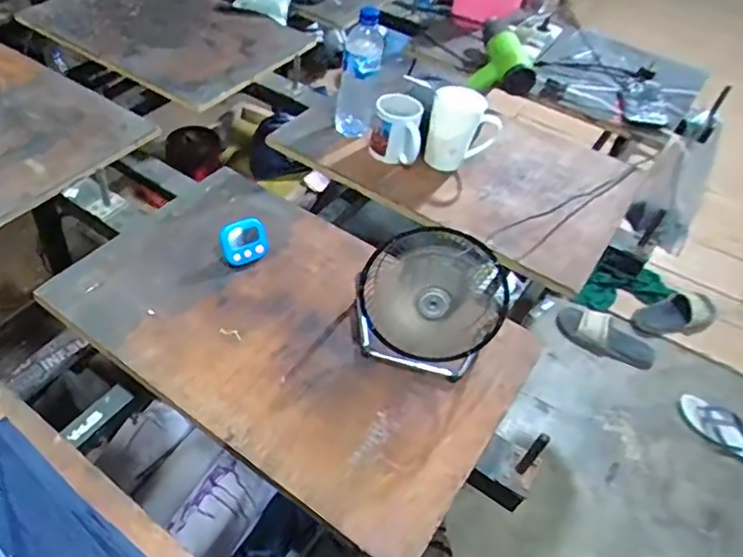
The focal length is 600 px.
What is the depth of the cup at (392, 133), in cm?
105.8
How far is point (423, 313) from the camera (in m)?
0.686
